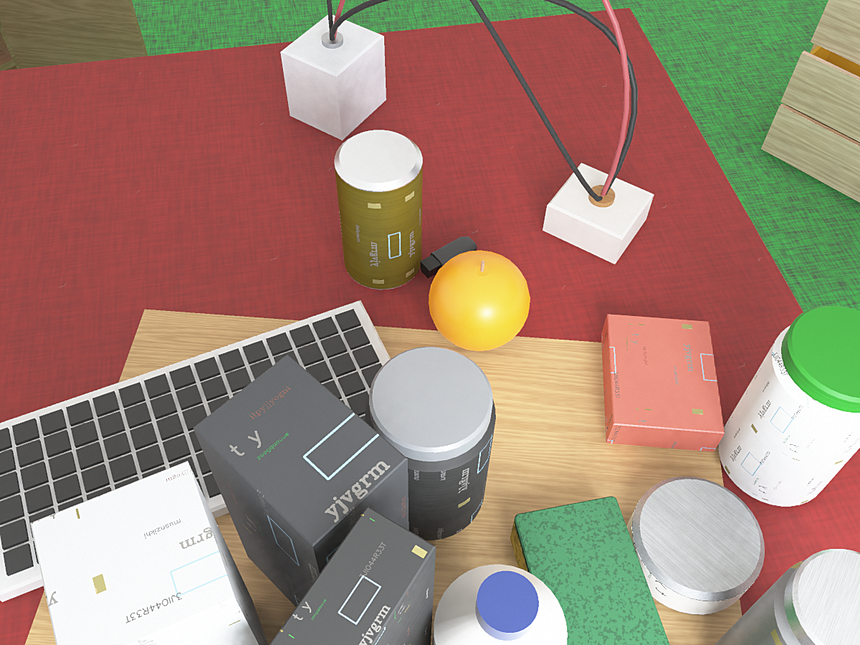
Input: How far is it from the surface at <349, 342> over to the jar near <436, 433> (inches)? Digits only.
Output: 7.5
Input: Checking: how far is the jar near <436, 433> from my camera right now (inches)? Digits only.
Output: 18.9
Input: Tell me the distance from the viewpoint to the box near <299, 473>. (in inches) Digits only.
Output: 16.2
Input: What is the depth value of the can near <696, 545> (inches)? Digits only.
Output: 21.2
